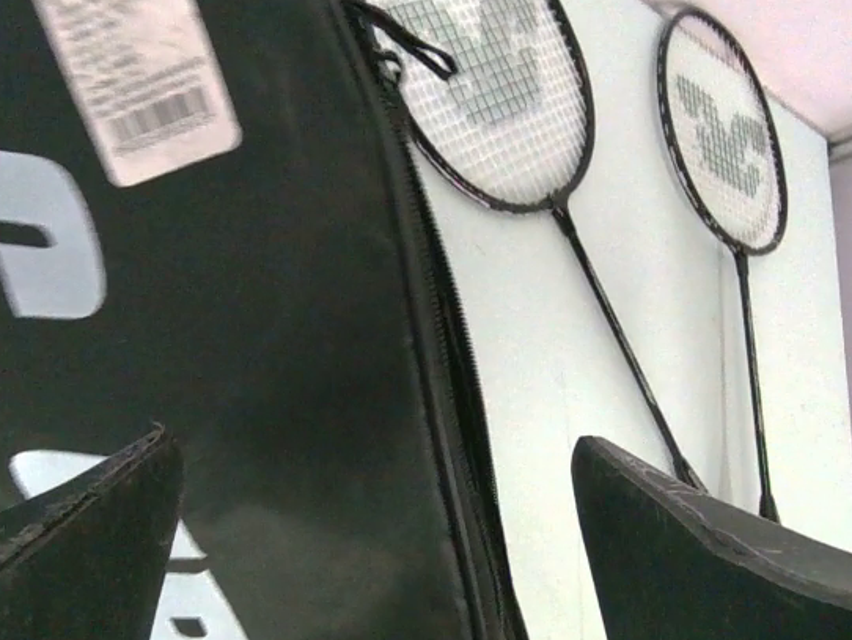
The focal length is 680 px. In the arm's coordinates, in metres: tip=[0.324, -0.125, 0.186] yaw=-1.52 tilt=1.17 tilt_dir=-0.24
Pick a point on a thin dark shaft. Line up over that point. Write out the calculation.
Thin dark shaft: pixel (561, 214)
Spot straight below the gripper: (289, 459)
Gap right in the image: about 0.272 m
Gap up in the image: about 0.185 m
Image right, in the arm's axes = (cos(yaw), sin(yaw)) = (cos(-1.52), sin(-1.52)) = (0.051, -0.999)
Image up, in the arm's axes = (-sin(yaw), cos(yaw)) = (0.999, 0.051)
Move = gap right * image right + gap up * image up = 0.272 * (0.051, -0.999) + 0.185 * (0.999, 0.051) = (0.199, -0.262) m
Target = tip + move = (0.324, -0.125) + (0.199, -0.262) = (0.523, -0.387) m
Distance to move = sqrt(0.199^2 + (-0.262)^2) = 0.329 m
Already lined up (within 0.02 m)? 0.329 >= 0.02, so no
